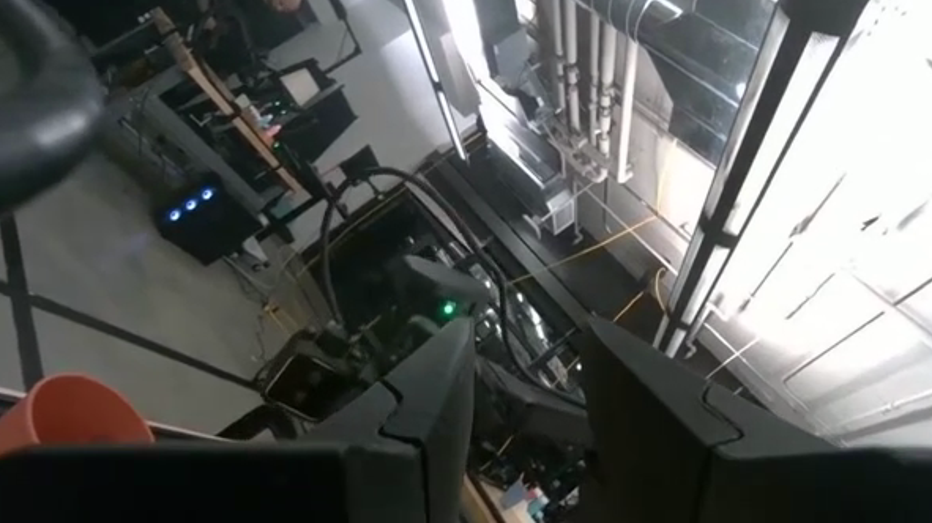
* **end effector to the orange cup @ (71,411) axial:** 0.13 m
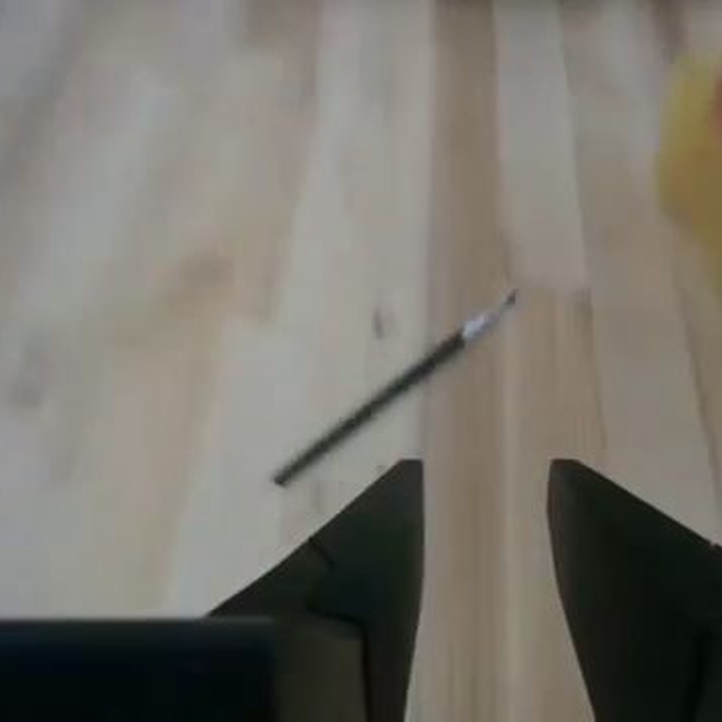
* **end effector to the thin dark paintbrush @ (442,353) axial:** 0.19 m
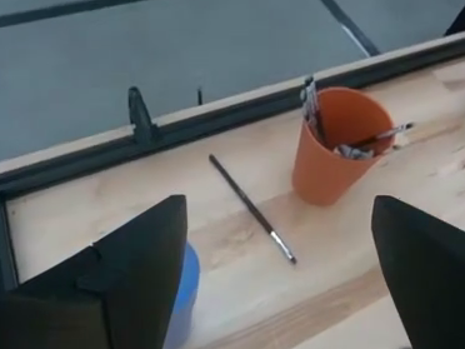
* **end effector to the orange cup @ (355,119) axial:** 0.27 m
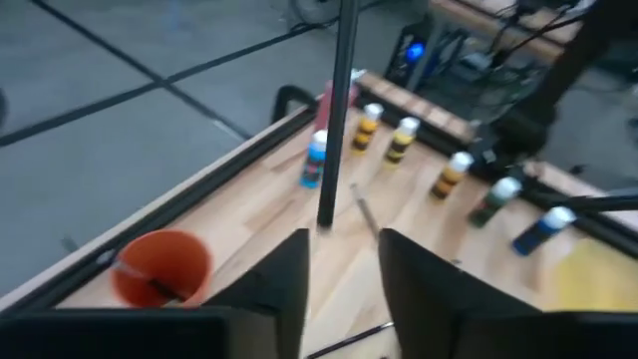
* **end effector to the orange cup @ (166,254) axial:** 0.18 m
